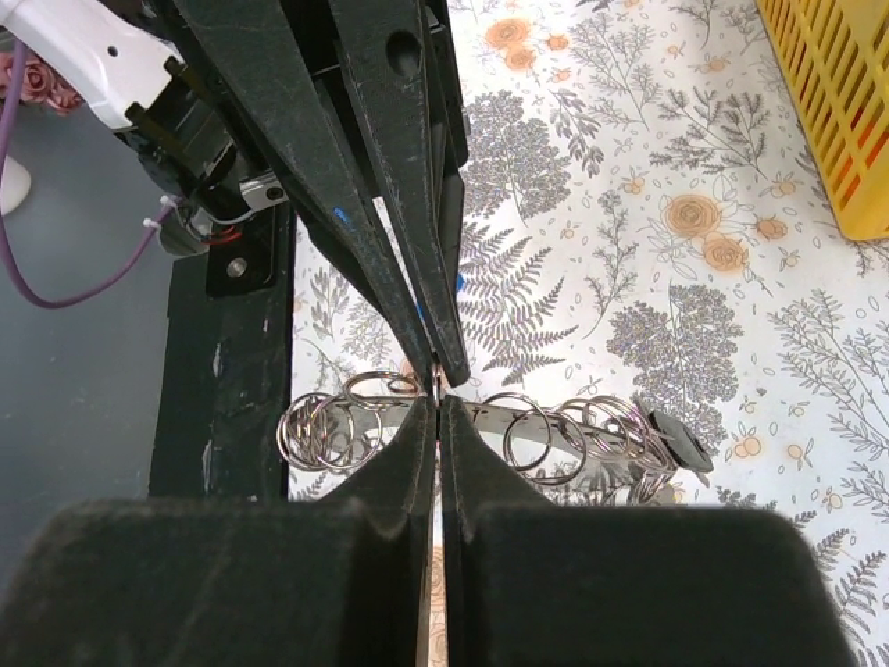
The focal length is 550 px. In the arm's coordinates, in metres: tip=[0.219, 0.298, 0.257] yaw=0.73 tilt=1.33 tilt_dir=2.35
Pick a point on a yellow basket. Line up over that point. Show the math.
Yellow basket: at (831, 42)
Where the gripper would land: (439, 409)
Gap right in the picture ≈ 0.223 m
Gap up in the picture ≈ 0.278 m
Picture right, in the arm's axes = (cos(yaw), sin(yaw)) = (cos(0.73), sin(0.73)) = (0.745, 0.667)
Picture up, in the arm's axes = (-sin(yaw), cos(yaw)) = (-0.667, 0.745)
Move = gap right · picture right + gap up · picture up = 0.223 · (0.745, 0.667) + 0.278 · (-0.667, 0.745) = (-0.019, 0.356) m
Goal = tip + move = (0.219, 0.298) + (-0.019, 0.356) = (0.200, 0.654) m
Length of the move = √((-0.019)² + 0.356²) = 0.357 m
Lined up to begin with (within 0.02 m)? 0.357 ≥ 0.02, so no
